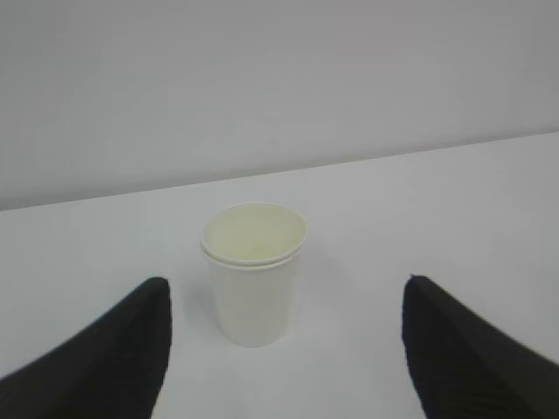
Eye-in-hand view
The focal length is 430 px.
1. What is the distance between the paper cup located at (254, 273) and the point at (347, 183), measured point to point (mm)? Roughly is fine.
289
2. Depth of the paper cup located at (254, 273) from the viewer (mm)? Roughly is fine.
267
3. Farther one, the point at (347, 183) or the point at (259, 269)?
point at (347, 183)
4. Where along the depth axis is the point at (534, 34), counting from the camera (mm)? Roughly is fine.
591
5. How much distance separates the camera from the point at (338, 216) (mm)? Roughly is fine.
466
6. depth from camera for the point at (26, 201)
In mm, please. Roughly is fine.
506
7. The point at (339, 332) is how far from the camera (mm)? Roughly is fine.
327
